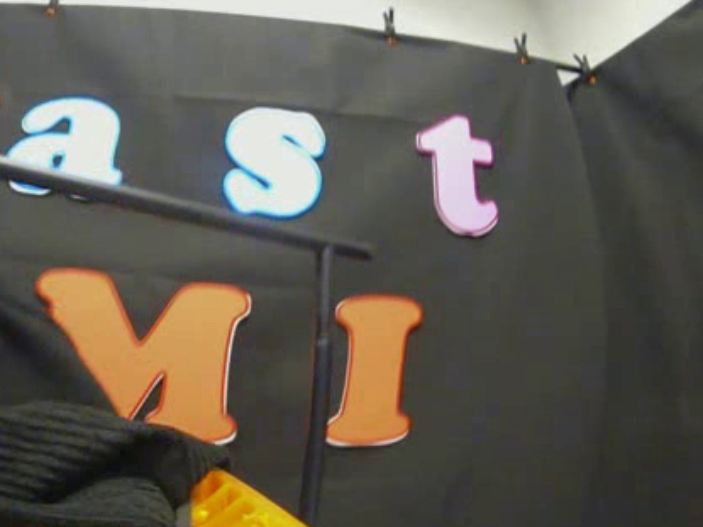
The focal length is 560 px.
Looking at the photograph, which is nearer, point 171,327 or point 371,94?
point 171,327

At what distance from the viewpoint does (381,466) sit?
925 millimetres

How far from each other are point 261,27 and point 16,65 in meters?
0.566

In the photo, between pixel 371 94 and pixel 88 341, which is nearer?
pixel 88 341

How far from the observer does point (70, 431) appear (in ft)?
0.353

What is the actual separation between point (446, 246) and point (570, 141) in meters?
0.529

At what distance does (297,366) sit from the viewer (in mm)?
940

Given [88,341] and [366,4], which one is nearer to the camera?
[88,341]

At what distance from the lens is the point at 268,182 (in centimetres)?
100.9

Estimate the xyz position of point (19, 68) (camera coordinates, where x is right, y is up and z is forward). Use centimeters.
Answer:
(-67.2, 46.5, 90.6)

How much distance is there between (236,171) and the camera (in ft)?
3.255

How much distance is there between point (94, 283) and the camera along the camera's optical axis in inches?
33.76

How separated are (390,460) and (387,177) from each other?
613 mm

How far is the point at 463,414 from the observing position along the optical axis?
3.285 ft

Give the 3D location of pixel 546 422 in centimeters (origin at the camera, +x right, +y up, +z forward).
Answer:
(43.5, -37.4, 105.4)

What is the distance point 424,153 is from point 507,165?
0.218 meters

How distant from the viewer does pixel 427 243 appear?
1080 mm

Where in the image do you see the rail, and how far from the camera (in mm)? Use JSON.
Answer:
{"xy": [12, 170], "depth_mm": 299}
